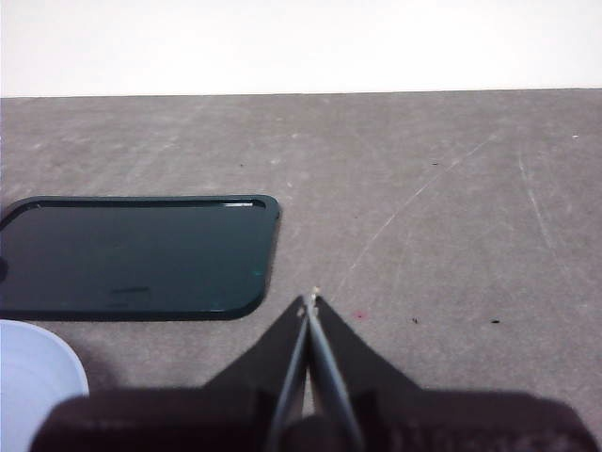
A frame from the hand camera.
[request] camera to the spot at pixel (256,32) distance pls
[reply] ~682 mm
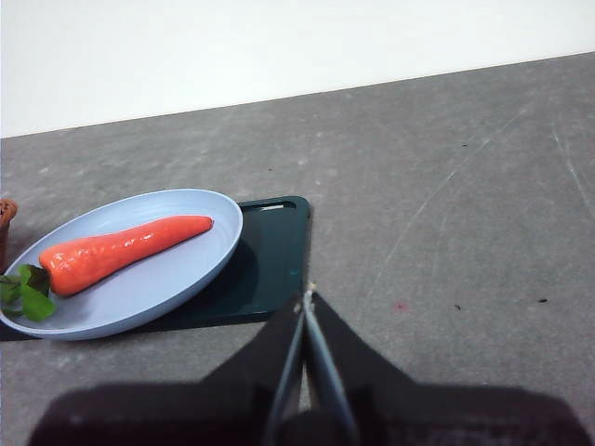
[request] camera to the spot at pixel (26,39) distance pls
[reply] ~718 mm
